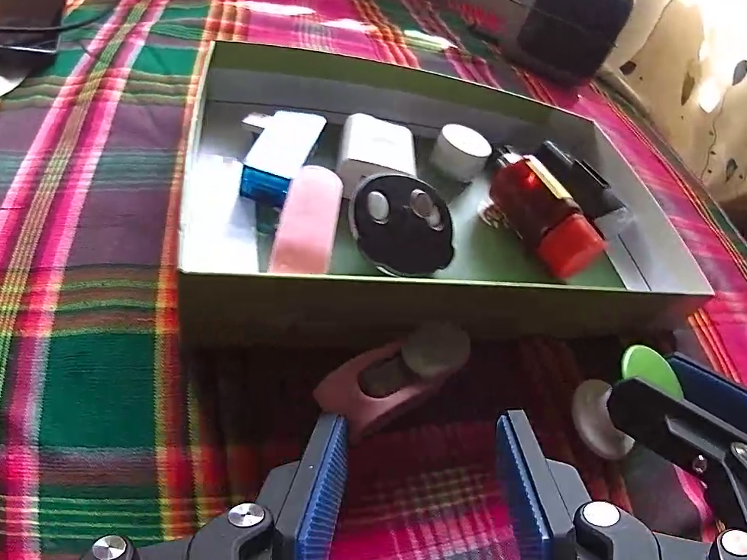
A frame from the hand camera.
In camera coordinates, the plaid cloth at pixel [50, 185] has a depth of 14 centimeters.
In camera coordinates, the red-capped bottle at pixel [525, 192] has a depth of 21 centimeters.
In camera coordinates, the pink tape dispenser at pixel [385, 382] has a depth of 13 centimeters.
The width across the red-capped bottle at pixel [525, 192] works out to 3 centimeters.
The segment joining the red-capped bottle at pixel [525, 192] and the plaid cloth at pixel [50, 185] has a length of 21 centimeters.
